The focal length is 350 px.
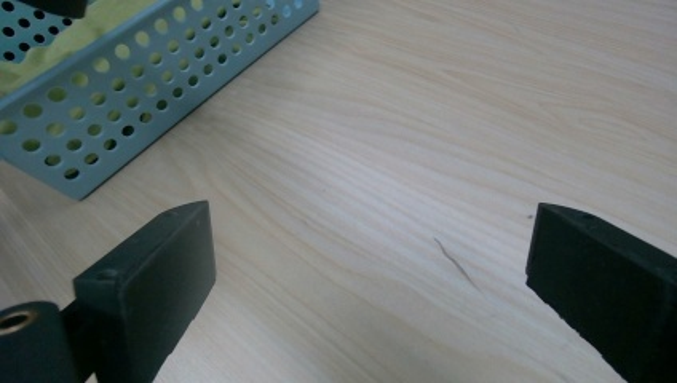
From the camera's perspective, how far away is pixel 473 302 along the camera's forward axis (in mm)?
176

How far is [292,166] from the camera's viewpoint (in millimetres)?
237

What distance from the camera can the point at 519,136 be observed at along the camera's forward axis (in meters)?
0.227

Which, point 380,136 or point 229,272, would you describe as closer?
point 229,272

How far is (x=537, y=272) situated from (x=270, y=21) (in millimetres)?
285

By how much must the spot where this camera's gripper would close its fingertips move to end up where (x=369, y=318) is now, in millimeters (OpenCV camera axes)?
(8, 59, 66)

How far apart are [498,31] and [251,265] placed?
0.268 meters

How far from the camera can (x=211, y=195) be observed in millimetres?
234

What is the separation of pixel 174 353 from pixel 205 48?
209 millimetres

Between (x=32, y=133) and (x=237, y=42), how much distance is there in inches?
5.93

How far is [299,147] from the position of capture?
9.66 inches

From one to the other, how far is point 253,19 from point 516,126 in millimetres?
215

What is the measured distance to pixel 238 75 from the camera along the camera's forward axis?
29.7 centimetres

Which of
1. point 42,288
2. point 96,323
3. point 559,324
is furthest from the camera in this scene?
point 42,288

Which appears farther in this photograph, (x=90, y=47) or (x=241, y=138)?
(x=241, y=138)

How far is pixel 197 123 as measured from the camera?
27.2 centimetres

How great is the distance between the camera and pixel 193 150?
258 millimetres

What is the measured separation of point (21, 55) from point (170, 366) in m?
0.341

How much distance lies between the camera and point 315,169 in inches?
9.19

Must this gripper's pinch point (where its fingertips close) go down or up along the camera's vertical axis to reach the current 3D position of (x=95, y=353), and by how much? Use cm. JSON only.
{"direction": "down", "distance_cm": 2.0}

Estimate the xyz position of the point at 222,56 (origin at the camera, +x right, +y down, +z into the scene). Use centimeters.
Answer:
(-9.3, -10.9, 28.1)

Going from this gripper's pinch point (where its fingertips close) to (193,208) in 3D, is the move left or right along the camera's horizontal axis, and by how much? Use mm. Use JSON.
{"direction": "left", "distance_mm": 42}

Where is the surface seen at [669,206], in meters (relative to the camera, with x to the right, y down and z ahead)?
(0.183, 0.009, 0.190)

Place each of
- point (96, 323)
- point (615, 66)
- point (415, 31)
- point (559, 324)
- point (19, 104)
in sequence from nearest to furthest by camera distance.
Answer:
point (96, 323) → point (559, 324) → point (19, 104) → point (615, 66) → point (415, 31)

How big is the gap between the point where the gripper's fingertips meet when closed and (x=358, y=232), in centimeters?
9.5

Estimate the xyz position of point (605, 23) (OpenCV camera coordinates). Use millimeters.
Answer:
(214, -134, 275)
